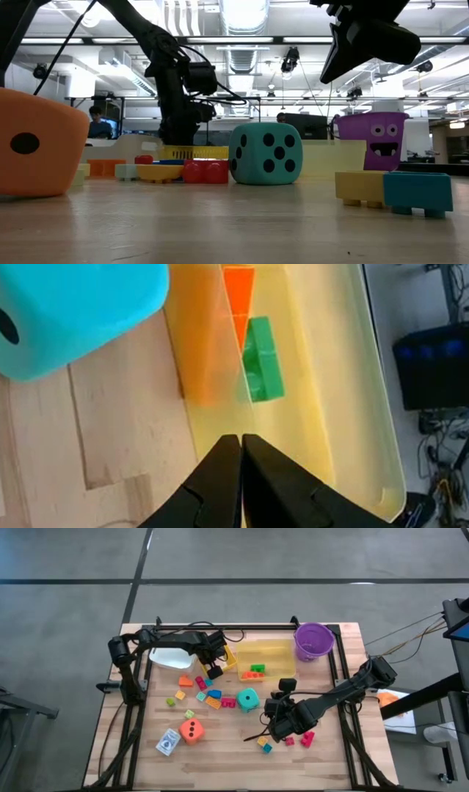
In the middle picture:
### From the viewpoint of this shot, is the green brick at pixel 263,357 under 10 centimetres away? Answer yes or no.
no

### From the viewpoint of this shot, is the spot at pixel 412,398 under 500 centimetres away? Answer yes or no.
yes

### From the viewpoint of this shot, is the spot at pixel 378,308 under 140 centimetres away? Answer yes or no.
no

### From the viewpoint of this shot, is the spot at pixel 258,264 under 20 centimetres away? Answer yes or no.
no

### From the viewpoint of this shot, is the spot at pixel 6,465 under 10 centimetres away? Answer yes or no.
no

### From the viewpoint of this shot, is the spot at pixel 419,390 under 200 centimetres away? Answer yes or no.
no

